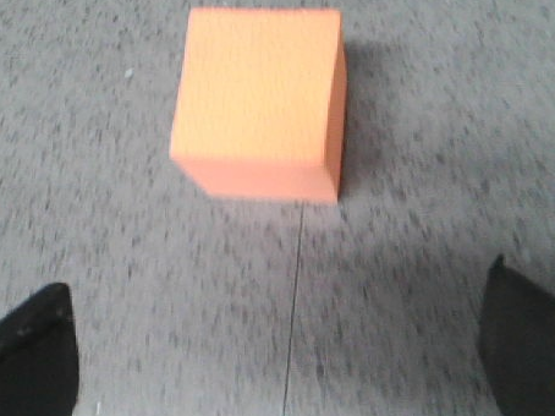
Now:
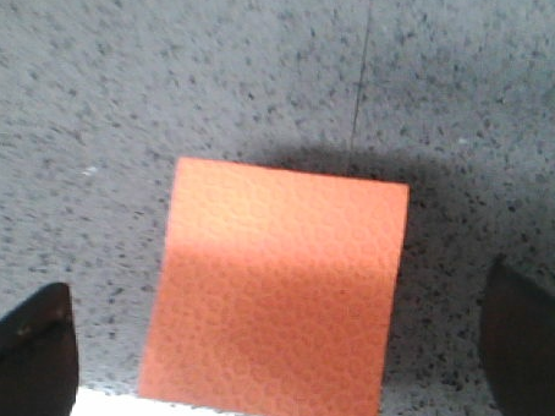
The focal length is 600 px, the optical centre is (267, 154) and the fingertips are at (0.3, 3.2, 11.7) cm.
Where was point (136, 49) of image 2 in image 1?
out of view
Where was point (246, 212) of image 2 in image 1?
[235, 37]
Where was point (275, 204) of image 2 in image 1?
[254, 31]
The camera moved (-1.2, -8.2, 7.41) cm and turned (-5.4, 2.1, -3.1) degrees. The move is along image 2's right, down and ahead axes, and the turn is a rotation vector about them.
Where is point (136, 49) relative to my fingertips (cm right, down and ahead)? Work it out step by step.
In image 1: out of view, so can't triangulate
Estimated depth ≈ 23.4 cm
Right of the camera = (x - centre x) × depth / focal length = (136 - 267) × 23.4 / 600 = -5.1 cm
Down from the camera = (y - centre y) × depth / focal length = (49 - 154) × 23.4 / 600 = -4.1 cm
From the fingertips = (right, down, depth) - fingertips = (-5.1, -4.1, 23.4) - (0.3, 3.2, 11.7) = (-5.4, -7.3, 11.7) cm
Between the fingers? no
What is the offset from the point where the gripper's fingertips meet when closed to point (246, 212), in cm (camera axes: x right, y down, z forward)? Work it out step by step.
In image 1: (235, 37)
Lens distortion: small
Without the rotation = (235, 37) rotated by (5.4, -2.1, 3.1) degrees = (220, -26)
Parallax in y = -26 - 212 = -238 px
Pixels from centre = -26 - 154 = -180 px
Depth = (focal length × move down - pixels from centre × move ahead) / parallax = (600 × (-8.2) - (-180) × 7.41) / (-238) = (-4920 - (-1333.8)) / (-238) = -3586.2 / (-238) = 15.1 cm
Right of the camera = (x - centre x) × depth / focal length = (246 - 267) × 15.1 / 600 = -0.5 cm
Down from the camera = (y - centre y) × depth / focal length = (212 - 154) × 15.1 / 600 = 1.5 cm
From the fingertips = (right, down, depth) - fingertips = (-0.5, 1.5, 15.1) - (0.3, 3.2, 11.7) = (-0.8, -1.7, 3.4) cm
Between the fingers? no
